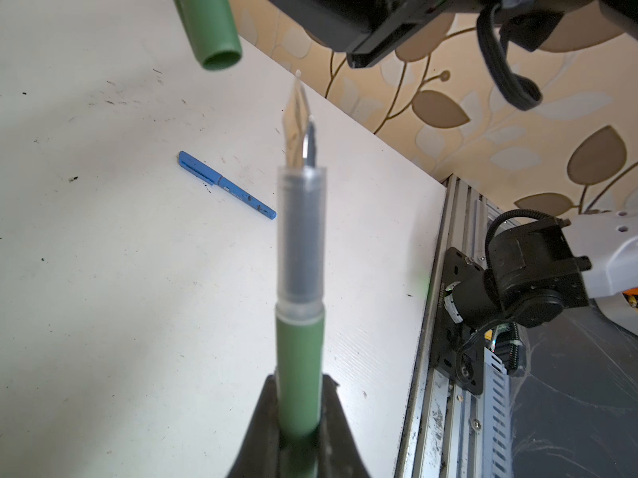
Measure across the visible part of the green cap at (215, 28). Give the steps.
True span ~ 1.3 cm
Opposite edges: (188, 38), (234, 23)
Apparent span = sqrt((234 - 188)**2 + (38 - 23)**2) = 48 px
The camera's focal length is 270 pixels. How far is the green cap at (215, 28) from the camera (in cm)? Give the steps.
Depth = focal length * true span / apparent span = 270 * 1.3 / 48 = 7.3 cm
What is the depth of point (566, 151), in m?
0.473
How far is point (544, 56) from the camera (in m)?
0.416
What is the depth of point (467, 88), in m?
0.485
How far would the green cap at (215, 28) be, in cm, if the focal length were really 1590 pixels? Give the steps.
Depth = focal length * true span / apparent span = 1590 * 1.3 / 48 = 43.1 cm
